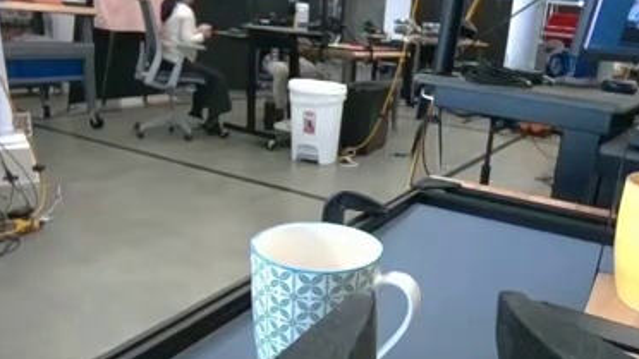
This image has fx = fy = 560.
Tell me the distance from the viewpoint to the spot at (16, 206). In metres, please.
about 2.82 metres
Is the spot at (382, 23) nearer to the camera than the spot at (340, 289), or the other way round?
the spot at (340, 289)
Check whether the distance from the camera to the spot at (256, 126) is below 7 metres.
yes
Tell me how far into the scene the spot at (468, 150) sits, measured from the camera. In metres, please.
about 3.66 metres
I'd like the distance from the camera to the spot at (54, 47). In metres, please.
about 3.86 metres
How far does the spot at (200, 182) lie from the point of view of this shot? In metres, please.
about 3.30 metres
